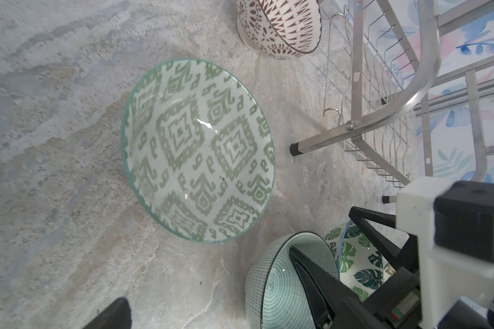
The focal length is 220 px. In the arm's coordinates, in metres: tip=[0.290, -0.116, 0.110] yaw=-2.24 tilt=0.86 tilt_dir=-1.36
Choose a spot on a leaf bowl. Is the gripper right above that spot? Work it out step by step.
Leaf bowl: pixel (364, 264)
Going straight down, the gripper lands at: (158, 269)
Error right in the image ~ 0.286 m
Error up in the image ~ -0.023 m, ignoring height (the point only appears above the landing spot because of the viewpoint)
Image right, in the arm's axes = (cos(yaw), sin(yaw)) = (cos(-2.24), sin(-2.24)) = (-0.620, -0.784)
Image up, in the arm's axes = (-sin(yaw), cos(yaw)) = (0.784, -0.620)
Move = error right * image right + error up * image up = 0.286 * (-0.620, -0.784) + (-0.023) * (0.784, -0.620) = (-0.195, -0.210) m
Goal = tip + move = (0.290, -0.116) + (-0.195, -0.210) = (0.095, -0.326) m
Length of the move = sqrt((-0.195)**2 + (-0.210)**2) = 0.287 m
Lined up (within 0.02 m)? 0.287 >= 0.02, so no
